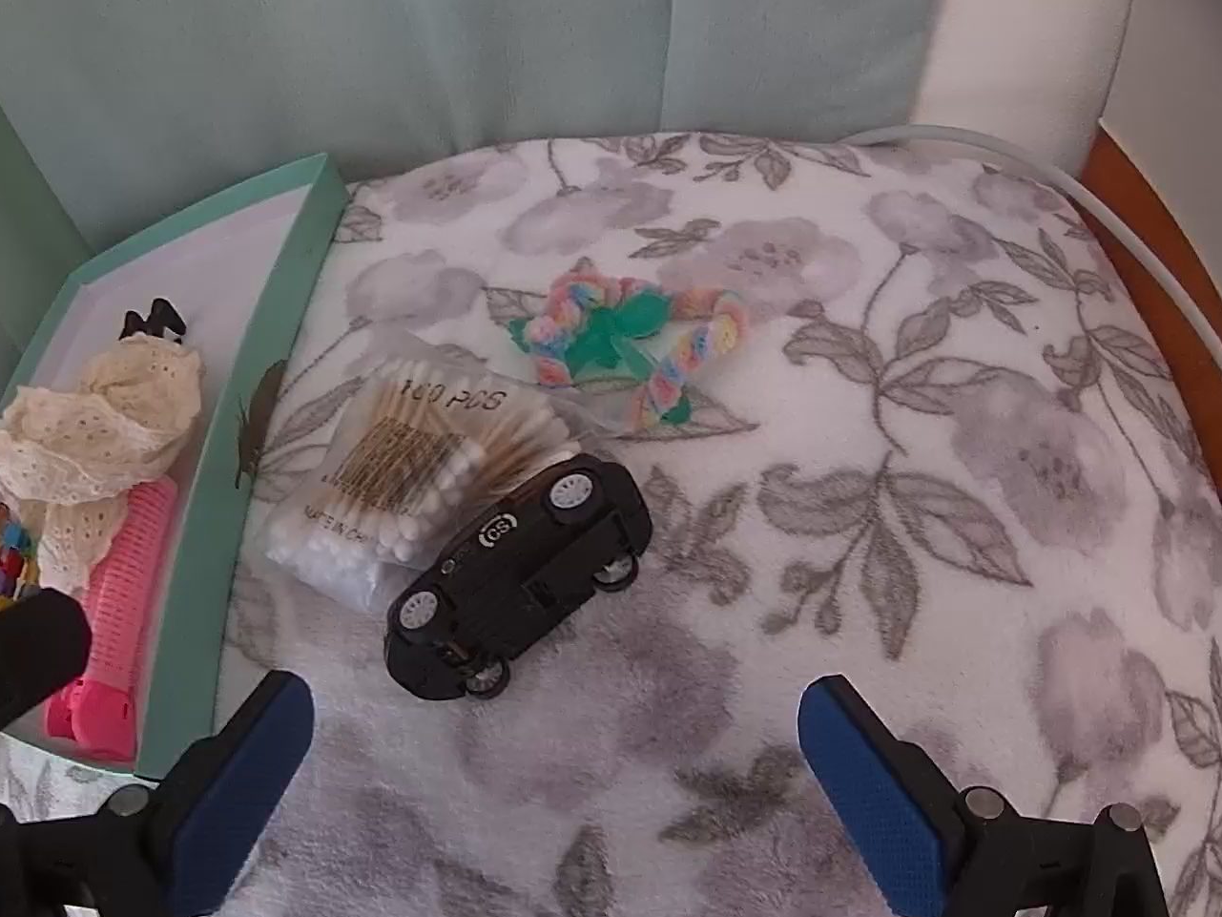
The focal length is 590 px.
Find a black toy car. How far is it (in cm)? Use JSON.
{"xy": [569, 536], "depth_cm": 13.6}
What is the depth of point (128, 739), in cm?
15.0
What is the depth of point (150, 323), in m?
0.23
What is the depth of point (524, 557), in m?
0.13
